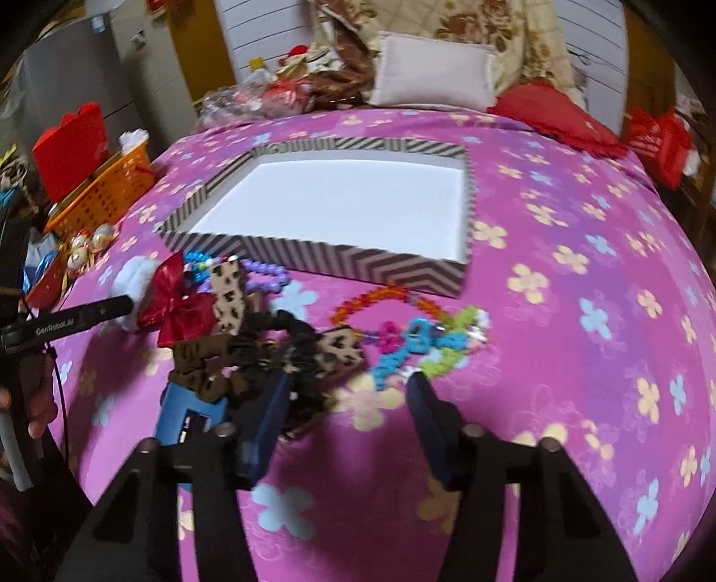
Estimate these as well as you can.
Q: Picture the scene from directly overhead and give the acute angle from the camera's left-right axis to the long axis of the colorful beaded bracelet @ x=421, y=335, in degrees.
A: Around 20°
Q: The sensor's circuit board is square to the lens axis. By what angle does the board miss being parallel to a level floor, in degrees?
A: Around 40°
